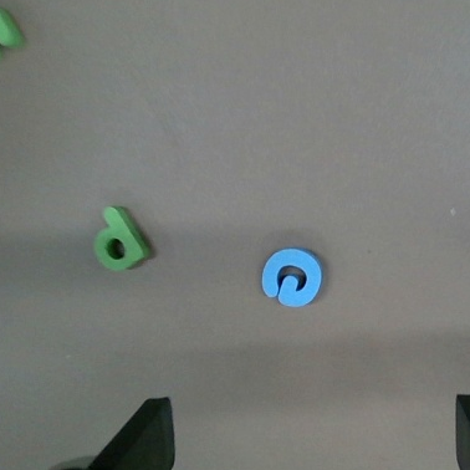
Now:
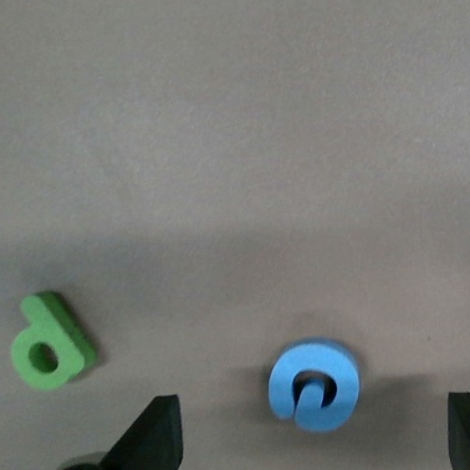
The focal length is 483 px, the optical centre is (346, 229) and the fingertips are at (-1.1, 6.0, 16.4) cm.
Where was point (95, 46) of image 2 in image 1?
[161, 44]
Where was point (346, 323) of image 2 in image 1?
[316, 238]
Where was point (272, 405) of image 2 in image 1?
[264, 287]
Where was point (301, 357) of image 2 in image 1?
[285, 257]
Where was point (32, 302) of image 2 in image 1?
[111, 211]
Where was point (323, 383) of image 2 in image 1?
[298, 276]
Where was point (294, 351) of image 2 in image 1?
[280, 252]
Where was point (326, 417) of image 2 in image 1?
[298, 297]
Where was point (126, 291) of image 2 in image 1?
[172, 210]
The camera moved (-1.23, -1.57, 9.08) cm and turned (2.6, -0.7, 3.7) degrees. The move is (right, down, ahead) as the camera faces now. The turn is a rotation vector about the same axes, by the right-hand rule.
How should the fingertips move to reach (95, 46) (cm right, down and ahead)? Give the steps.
Match in image 1: (161, 44)
Lens distortion: small
Corrected for the turn = (161, 44) rotated by (-2.6, 0.7, -3.7) degrees = (160, 81)
Disparity in x = 160 - 95 = 65 px
Pixels from centre = 160 - 346 = -186 px
Depth = (focal length * move right - pixels from centre * move ahead) / disparity = (483 * (-1.23) - (-186) * 9.08) / 65 = (-594.09 - (-1688.88)) / 65 = 1094.79 / 65 = 16.8 cm
Right of the camera ~ -8.8 cm
Down from the camera ~ -6.5 cm
From the fingertips = (right, down, depth) - fingertips = (-8.8, -6.5, 16.8) - (-1.1, 6.0, 16.4) = (-7.7, -12.5, 0.4) cm
Between the fingers? no
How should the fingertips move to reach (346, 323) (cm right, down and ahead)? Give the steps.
Match in image 1: (316, 238)
Lens distortion: small
Corrected for the turn = (316, 238) rotated by (-2.6, 0.7, -3.7) degrees = (323, 262)
Disparity in y = 262 - 323 = -61 px
Pixels from centre = 262 - 229 = 33 px
Depth = (focal length * move down - pixels from centre * move ahead) / disparity = (483 * (-1.57) - 33 * 9.08) / (-61) = (-758.31 - 299.64) / (-61) = -1057.95 / (-61) = 17.3 cm
Right of the camera = (x - centre x) * depth / focal length = (346 - 346) * 17.3 / 483 = 0.0 cm
Down from the camera = (y - centre y) * depth / focal length = (323 - 229) * 17.3 / 483 = 3.4 cm
From the fingertips = (right, down, depth) - fingertips = (0.0, 3.4, 17.3) - (-1.1, 6.0, 16.4) = (1.1, -2.6, 0.9) cm
Between the fingers? no
